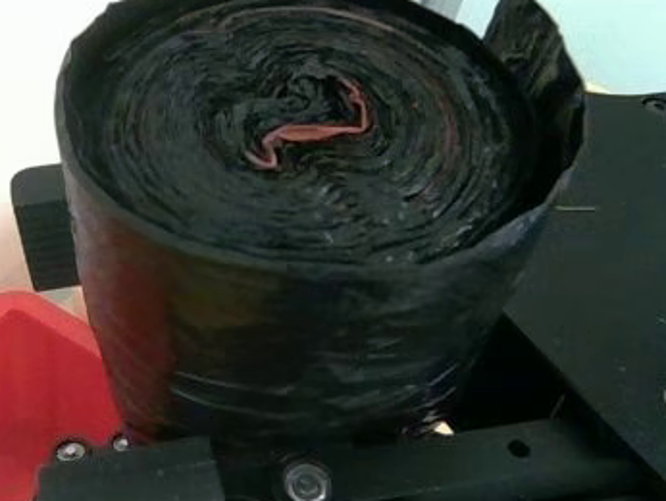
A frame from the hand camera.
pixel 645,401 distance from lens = 7 centimeters.
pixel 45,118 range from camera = 31 centimeters.
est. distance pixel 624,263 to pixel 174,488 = 5 centimeters.
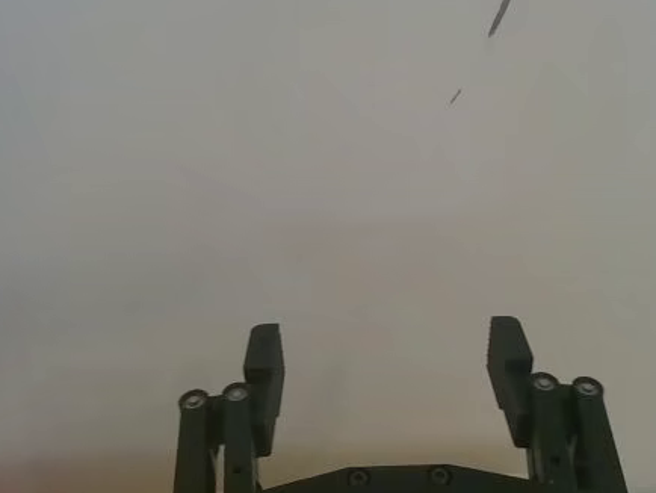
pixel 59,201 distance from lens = 21 centimeters.
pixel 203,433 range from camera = 14 centimeters.
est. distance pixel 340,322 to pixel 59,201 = 12 centimeters.
